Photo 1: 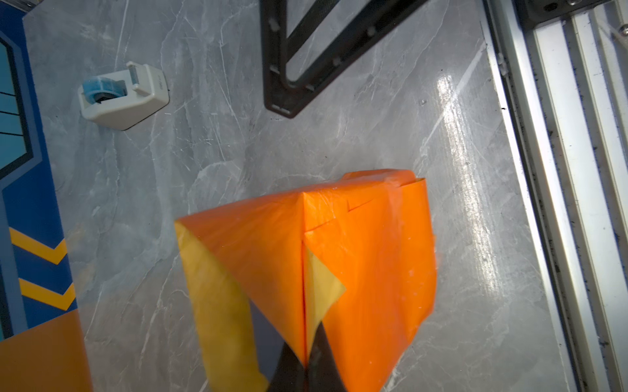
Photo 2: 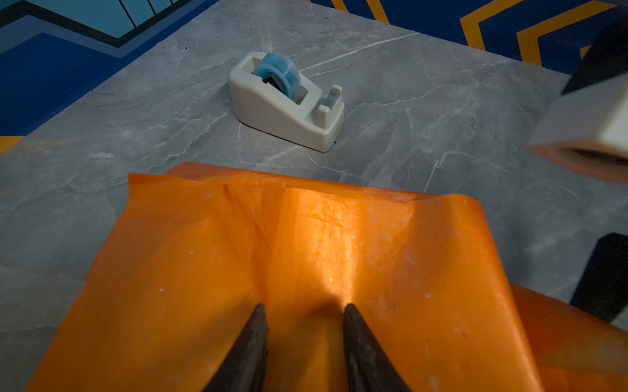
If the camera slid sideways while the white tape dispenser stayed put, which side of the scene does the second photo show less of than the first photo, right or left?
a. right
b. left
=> a
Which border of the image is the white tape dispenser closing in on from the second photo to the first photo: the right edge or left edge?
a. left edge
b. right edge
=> a
